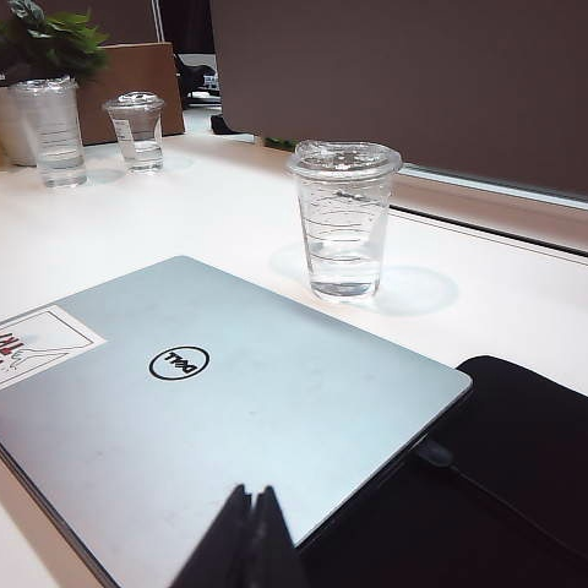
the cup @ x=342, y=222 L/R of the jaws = Right
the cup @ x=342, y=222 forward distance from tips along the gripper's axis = 35.2 cm
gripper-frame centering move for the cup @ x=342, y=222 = 2.9 cm to the right, then 10.5 cm down
